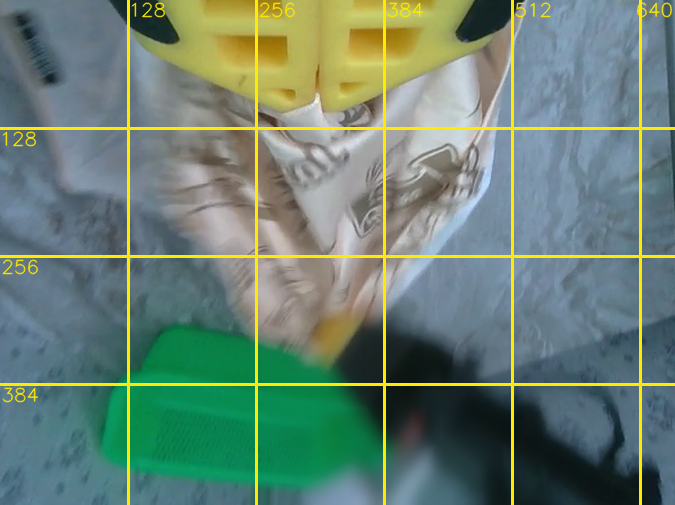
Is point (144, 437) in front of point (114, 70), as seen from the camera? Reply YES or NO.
NO.
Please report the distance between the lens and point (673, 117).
Approximately 0.394 m.
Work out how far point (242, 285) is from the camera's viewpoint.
Approximately 0.241 m.
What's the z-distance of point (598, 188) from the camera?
Approximately 0.446 m.
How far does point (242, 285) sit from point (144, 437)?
Approximately 0.499 m.
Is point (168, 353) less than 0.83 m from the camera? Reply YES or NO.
YES.
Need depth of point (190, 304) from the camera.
Approximately 0.521 m.
